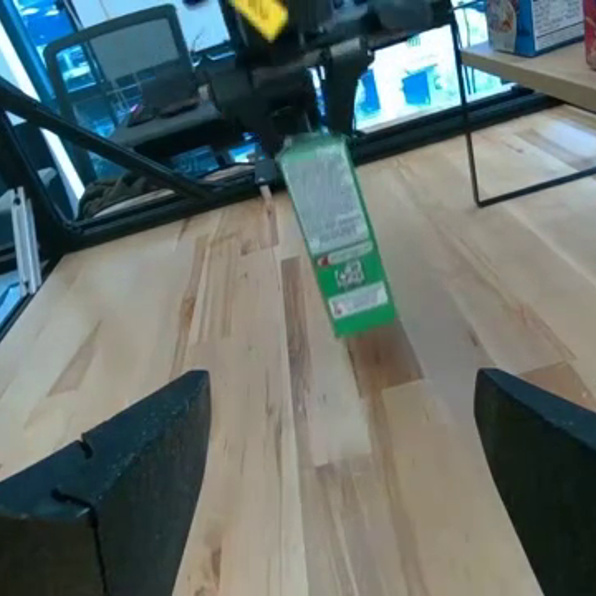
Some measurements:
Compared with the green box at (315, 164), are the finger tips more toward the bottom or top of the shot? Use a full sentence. The finger tips are nearer the bottom of the shot than the green box at (315, 164).
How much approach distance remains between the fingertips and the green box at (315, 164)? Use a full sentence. To be level with the green box, the gripper must still advance 21.5 centimetres.
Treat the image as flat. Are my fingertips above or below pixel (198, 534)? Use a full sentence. The fingertips appear above pixel (198, 534) in the image.
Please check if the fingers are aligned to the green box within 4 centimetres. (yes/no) yes
